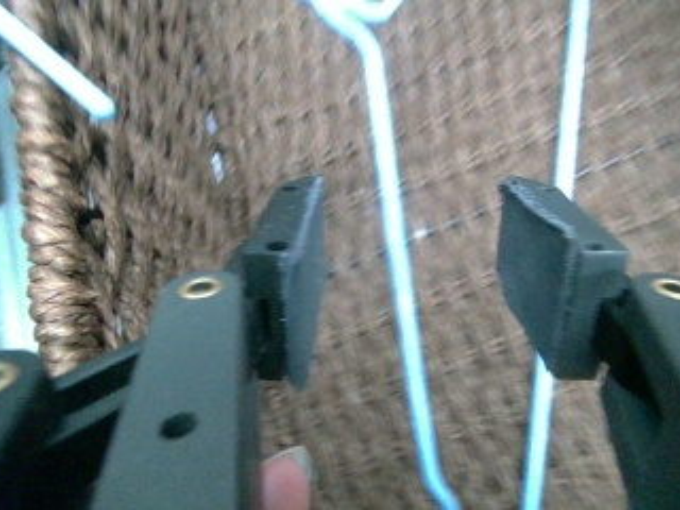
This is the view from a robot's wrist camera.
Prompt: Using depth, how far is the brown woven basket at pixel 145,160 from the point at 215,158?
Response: 76 mm

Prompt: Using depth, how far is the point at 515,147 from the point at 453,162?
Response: 27 mm

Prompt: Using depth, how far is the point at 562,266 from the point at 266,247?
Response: 54 mm

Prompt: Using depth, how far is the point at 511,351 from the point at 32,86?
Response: 163 mm

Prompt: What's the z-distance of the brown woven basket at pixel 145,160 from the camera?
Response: 134 mm

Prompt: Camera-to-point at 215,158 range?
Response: 209 mm

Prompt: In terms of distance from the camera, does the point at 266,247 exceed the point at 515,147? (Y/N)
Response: N

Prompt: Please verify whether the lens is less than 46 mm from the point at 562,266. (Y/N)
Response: N

